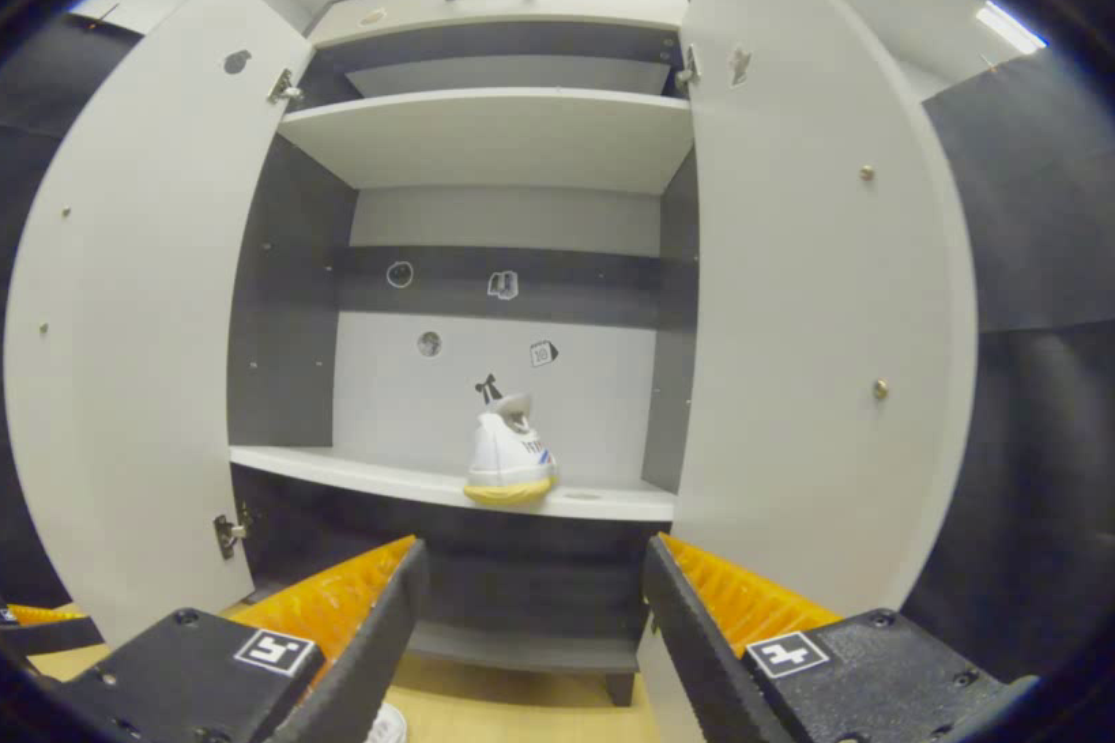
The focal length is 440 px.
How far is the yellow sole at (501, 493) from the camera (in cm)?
33.1
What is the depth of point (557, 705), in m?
0.38
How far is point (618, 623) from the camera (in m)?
0.43
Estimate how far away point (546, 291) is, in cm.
62.6
